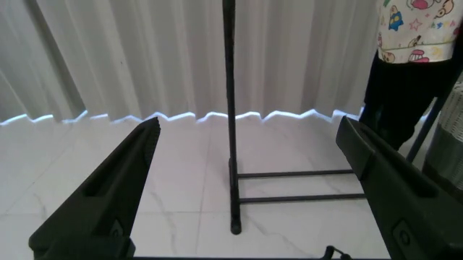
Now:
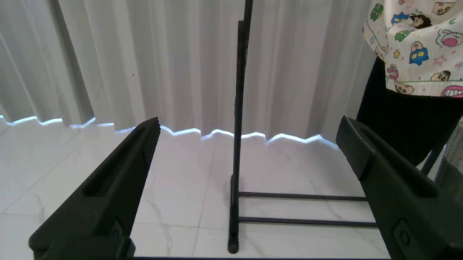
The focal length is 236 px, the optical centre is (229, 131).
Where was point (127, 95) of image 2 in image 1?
[116, 85]
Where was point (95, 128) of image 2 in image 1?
[88, 121]
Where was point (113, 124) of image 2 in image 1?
[107, 115]
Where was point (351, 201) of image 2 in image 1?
[349, 174]
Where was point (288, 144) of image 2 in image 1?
[283, 121]
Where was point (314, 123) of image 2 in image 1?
[307, 97]
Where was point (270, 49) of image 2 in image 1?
[259, 25]
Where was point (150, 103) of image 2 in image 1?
[142, 90]
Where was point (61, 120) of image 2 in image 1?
[51, 116]
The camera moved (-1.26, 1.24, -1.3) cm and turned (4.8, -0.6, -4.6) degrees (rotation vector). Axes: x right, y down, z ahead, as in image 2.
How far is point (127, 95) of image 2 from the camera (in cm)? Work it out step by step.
In image 1: (116, 85)
Lens distortion: small
Corrected for the turn = (116, 85) rotated by (-4.8, 0.6, 4.6) degrees = (124, 97)
Parallax in x = 124 - 127 = -3 px, too small to triangulate
Depth ≈ 145.2 cm
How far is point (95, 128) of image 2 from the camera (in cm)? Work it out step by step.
In image 1: (88, 121)
Lens distortion: small
Corrected for the turn = (88, 121) rotated by (-4.8, 0.6, 4.6) degrees = (92, 130)
Parallax in x = 92 - 95 = -3 px, too small to triangulate
Depth ≈ 151.0 cm
